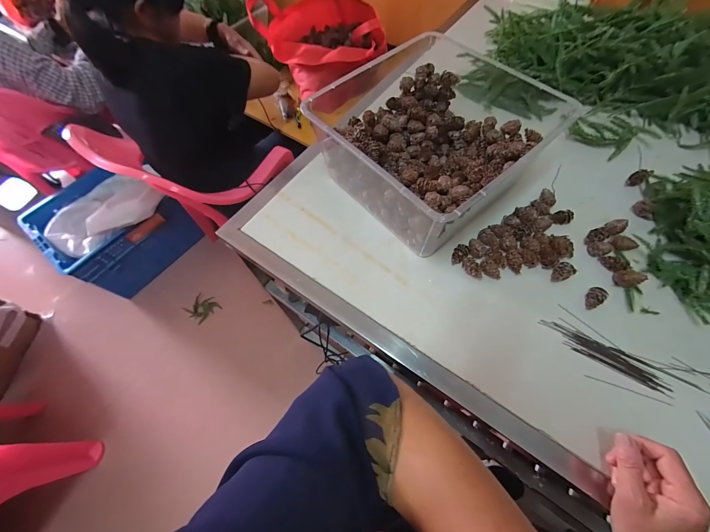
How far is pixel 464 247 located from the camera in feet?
1.528

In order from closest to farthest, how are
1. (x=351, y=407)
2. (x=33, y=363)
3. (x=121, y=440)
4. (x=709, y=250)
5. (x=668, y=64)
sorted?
1. (x=351, y=407)
2. (x=709, y=250)
3. (x=668, y=64)
4. (x=121, y=440)
5. (x=33, y=363)

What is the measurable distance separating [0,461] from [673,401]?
1493mm

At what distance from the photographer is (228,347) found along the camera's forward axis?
120.8 centimetres

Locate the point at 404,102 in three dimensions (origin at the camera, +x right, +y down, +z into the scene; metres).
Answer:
(0.090, -0.297, 0.542)

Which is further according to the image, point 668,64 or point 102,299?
point 102,299

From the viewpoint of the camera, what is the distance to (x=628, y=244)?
1.496 feet

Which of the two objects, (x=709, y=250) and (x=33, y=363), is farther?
(x=33, y=363)

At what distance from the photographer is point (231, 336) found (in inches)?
48.01

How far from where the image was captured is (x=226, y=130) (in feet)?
2.919

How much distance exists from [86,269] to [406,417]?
1.335 m

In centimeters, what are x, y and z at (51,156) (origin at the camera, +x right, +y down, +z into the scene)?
(-123.7, -44.7, 121.8)

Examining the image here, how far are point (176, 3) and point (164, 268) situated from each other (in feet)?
3.402

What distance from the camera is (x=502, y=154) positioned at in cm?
47.1

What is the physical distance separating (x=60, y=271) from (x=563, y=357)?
1.445 m

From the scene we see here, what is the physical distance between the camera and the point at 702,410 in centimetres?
36.2

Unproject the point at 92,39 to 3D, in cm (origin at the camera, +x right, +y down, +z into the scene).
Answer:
(-52.6, -45.3, 59.7)

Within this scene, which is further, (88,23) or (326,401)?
(88,23)

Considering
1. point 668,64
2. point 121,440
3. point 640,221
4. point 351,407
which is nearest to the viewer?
point 351,407

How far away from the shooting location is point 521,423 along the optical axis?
1.197 feet

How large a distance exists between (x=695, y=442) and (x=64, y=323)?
1927mm

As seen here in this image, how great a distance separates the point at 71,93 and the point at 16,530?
1.386 m

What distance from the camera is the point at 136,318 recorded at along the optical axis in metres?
1.268
